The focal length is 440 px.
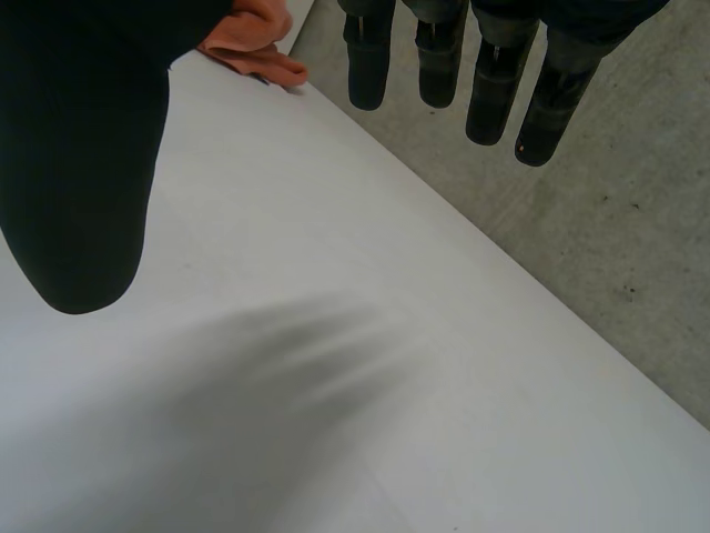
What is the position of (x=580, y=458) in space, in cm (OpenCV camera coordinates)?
(17.8, 15.1, 33.6)

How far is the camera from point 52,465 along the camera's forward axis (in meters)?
0.147

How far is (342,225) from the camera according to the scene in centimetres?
42.6

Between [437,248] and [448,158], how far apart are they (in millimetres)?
285

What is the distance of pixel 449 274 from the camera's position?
0.482m

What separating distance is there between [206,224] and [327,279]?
97mm

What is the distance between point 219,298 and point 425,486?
15.4 cm

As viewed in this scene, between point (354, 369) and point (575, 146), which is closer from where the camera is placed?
point (354, 369)

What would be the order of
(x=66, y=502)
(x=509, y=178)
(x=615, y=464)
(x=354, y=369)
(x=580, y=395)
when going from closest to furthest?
1. (x=66, y=502)
2. (x=354, y=369)
3. (x=615, y=464)
4. (x=580, y=395)
5. (x=509, y=178)

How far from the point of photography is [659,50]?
571 mm

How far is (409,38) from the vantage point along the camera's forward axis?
0.777 metres

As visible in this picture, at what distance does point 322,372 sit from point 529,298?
1.372 ft

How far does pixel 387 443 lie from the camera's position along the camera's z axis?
239 mm

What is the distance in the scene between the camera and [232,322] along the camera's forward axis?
9.65 inches

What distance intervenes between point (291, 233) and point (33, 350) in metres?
0.210

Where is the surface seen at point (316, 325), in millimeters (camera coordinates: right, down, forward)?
(-22, 41, 284)

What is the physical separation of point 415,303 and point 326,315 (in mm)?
111

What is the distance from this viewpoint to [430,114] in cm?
76.7

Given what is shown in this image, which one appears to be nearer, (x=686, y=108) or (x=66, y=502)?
(x=66, y=502)

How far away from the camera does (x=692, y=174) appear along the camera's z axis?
56.2cm

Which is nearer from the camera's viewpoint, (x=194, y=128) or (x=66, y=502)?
(x=66, y=502)

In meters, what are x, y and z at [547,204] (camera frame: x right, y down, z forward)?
(0.301, -0.089, 0.668)

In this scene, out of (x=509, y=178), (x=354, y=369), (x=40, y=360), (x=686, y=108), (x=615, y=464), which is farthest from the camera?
(x=509, y=178)
